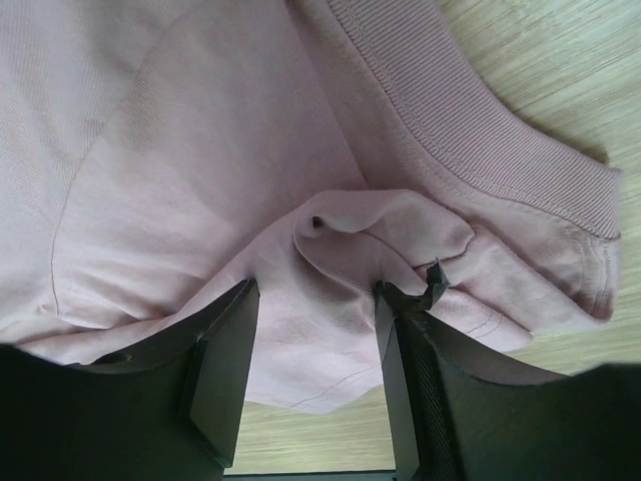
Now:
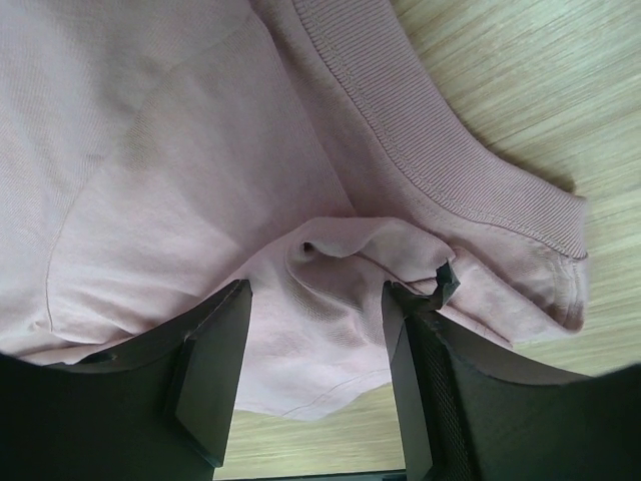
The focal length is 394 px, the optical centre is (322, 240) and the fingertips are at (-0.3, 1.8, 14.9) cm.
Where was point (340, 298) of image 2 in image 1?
[349, 278]
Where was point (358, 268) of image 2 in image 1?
[368, 247]
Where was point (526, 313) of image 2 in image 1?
[550, 299]
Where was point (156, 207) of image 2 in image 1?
[160, 182]
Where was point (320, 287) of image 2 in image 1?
[330, 266]
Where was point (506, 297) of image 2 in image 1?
[529, 280]
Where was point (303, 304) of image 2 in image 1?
[312, 285]
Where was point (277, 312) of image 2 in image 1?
[284, 295]
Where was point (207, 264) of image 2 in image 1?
[212, 243]
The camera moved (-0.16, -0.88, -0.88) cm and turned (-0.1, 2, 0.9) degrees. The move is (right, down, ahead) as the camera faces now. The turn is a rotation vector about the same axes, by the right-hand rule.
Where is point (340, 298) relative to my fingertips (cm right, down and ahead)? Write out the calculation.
In image 1: (349, 278)
Lens distortion: small
With the camera's turn undone = (349, 278) rotated by (0.1, -2, -0.9) degrees = (336, 277)
Disparity in y = 277 − 298 = -21 px
Pixels from centre = 277 − 240 = 37 px
Depth = (focal length × move down − pixels from centre × move ahead) ÷ disparity = (394 × (-0.88) − 37 × (-0.88)) ÷ (-21) = (-346.72 − (-32.56)) ÷ (-21) = -314.16 ÷ (-21) = 15.0 cm
Right of the camera = (x − centre x) × depth ÷ focal length = (340 − 322) × 15.0 ÷ 394 = 0.7 cm
Down from the camera = (y − centre y) × depth ÷ focal length = (298 − 240) × 15.0 ÷ 394 = 2.2 cm
Offset = (right, down, depth) − fingertips = (0.7, 2.2, 15.0) − (-0.3, 1.8, 14.9) = (1.0, 0.4, 0.1) cm
Would the fingertips close on that exact spot? yes
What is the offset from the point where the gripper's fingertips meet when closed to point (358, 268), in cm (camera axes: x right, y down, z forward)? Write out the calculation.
In image 1: (368, 247)
Lens distortion: small
With the camera's turn undone = (368, 247) rotated by (0.1, -2, -0.9) degrees = (354, 246)
Disparity in y = 246 − 268 = -22 px
Pixels from centre = 246 − 240 = 6 px
Depth = (focal length × move down − pixels from centre × move ahead) ÷ disparity = (394 × (-0.88) − 6 × (-0.88)) ÷ (-22) = (-346.72 − (-5.28)) ÷ (-22) = -341.44 ÷ (-22) = 15.5 cm
Right of the camera = (x − centre x) × depth ÷ focal length = (358 − 322) × 15.5 ÷ 394 = 1.4 cm
Down from the camera = (y − centre y) × depth ÷ focal length = (268 − 240) × 15.5 ÷ 394 = 1.1 cm
Offset = (right, down, depth) − fingertips = (1.4, 1.1, 15.5) − (-0.3, 1.8, 14.9) = (1.7, -0.7, 0.6) cm
Would the fingertips close on that exact spot? maybe
